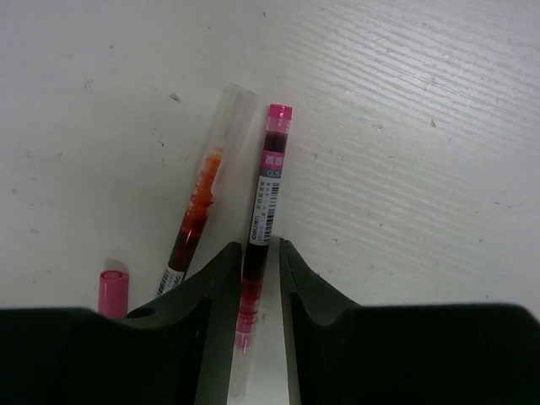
- tool tip to the pink-capped pen seen at [262, 212] (inches): 0.7
